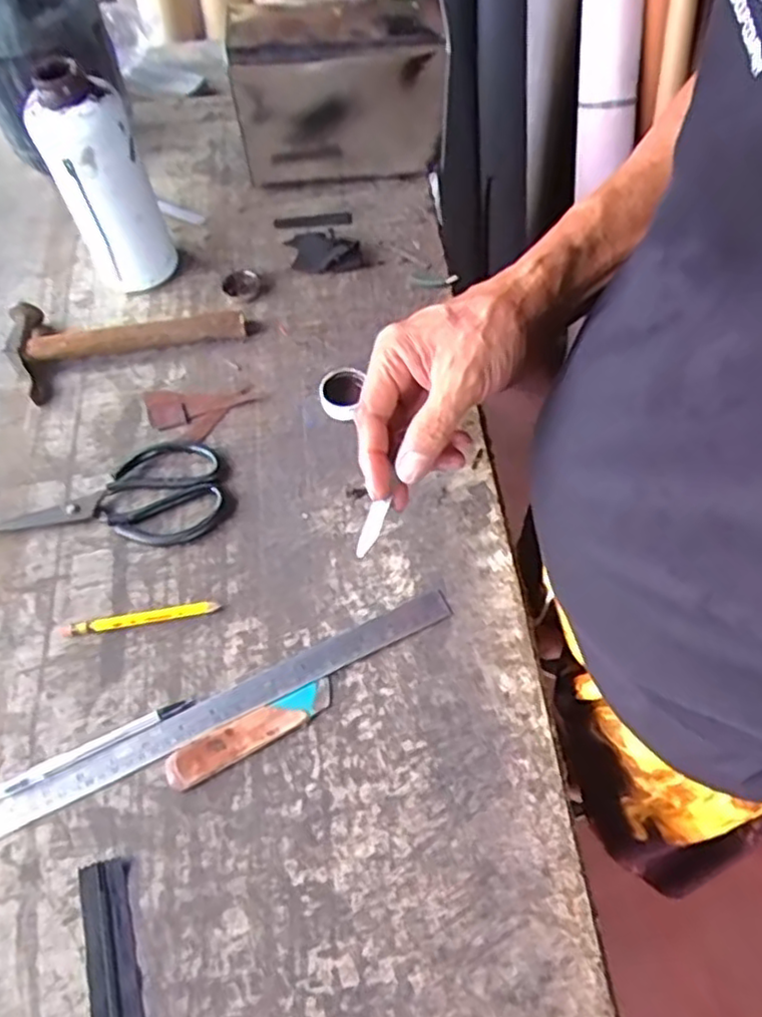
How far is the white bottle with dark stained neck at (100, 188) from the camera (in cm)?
67.7
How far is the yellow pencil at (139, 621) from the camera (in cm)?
57.0
